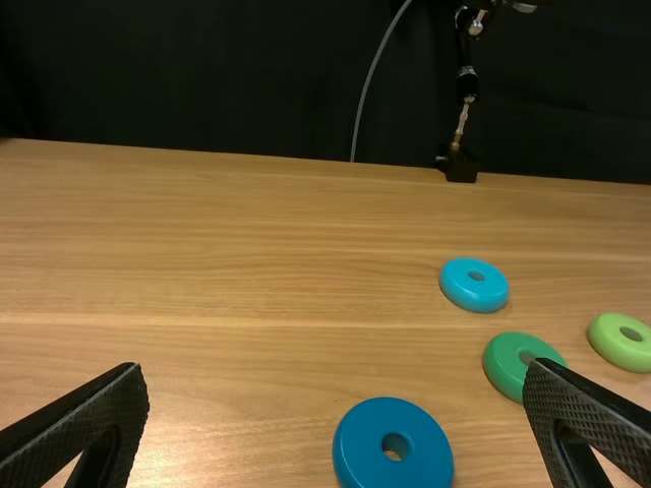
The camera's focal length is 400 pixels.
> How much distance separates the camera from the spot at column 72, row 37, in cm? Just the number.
57.1
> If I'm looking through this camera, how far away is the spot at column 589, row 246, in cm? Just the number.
47.3
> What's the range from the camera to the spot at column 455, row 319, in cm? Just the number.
33.5
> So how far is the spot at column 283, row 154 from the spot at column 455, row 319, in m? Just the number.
0.464
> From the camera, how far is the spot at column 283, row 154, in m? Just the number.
0.698
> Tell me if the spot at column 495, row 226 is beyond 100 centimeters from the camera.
No.
